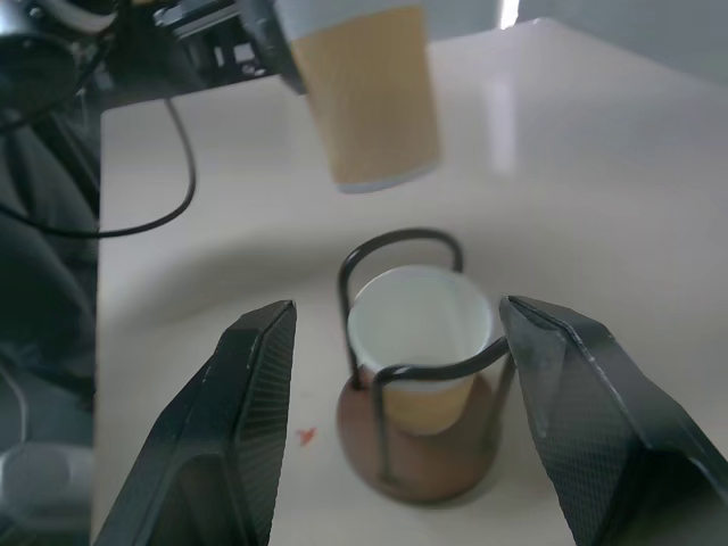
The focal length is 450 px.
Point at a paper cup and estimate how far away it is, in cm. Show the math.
Position in the image: (357, 50)
Edge pixels: (309, 97), (430, 83)
Size in pixels = √((430 − 309)² + (97 − 83)²) = 122 px
True size ≈ 4.9 cm
Distance = focal length × true size ÷ size in pixels = 450 × 4.9 ÷ 122 = 18.1 cm
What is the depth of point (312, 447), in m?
0.279
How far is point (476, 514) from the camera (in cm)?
24.4
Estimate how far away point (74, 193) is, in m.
0.995
